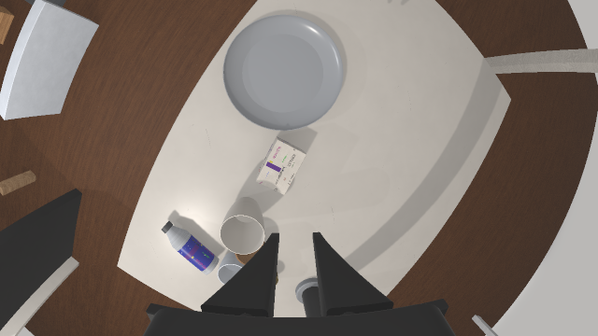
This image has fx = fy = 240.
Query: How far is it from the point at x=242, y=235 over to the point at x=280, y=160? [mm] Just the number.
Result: 182
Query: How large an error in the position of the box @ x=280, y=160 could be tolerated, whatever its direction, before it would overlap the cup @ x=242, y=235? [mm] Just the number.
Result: 46
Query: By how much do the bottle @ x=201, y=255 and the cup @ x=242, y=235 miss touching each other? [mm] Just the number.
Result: 101
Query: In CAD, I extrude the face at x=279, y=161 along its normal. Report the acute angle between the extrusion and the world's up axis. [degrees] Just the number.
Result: 0
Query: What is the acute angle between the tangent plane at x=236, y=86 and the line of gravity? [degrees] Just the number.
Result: 66
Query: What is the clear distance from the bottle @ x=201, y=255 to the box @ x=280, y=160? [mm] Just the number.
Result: 212
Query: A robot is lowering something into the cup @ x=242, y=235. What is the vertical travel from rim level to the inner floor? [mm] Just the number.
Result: 117
